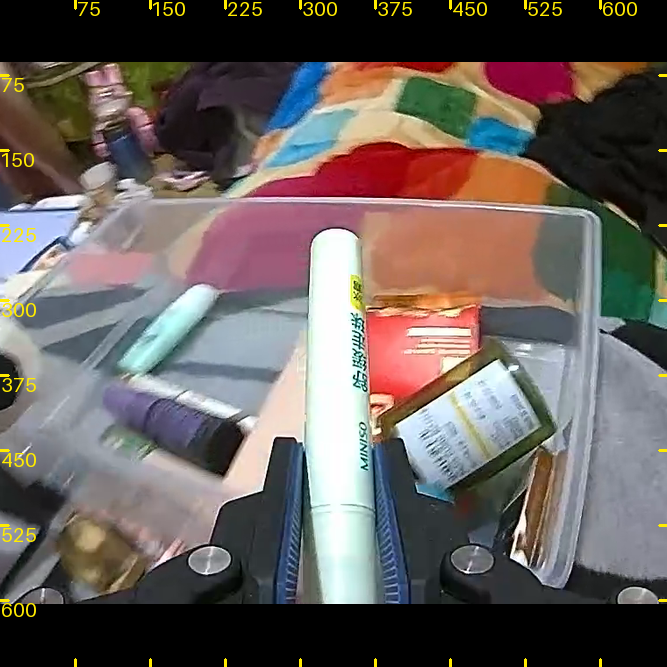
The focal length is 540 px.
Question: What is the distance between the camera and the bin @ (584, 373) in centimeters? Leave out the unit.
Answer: 14.4

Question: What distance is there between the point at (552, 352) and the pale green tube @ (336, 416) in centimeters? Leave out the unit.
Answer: 16.3

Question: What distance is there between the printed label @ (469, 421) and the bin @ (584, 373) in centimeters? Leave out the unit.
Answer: 4.2

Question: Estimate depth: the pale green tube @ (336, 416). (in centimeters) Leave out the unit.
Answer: 12.1

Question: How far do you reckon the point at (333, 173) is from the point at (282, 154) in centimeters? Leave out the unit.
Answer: 17.4

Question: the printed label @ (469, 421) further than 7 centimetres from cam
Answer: Yes.

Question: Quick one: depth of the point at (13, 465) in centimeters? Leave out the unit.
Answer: 24.9

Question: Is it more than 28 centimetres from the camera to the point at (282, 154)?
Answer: Yes.

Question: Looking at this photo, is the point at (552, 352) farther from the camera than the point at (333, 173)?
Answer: No.

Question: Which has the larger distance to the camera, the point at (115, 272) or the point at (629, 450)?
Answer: point at (115, 272)

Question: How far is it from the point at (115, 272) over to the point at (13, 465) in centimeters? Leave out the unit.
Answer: 12.5

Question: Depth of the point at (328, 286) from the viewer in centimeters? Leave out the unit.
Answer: 14.7

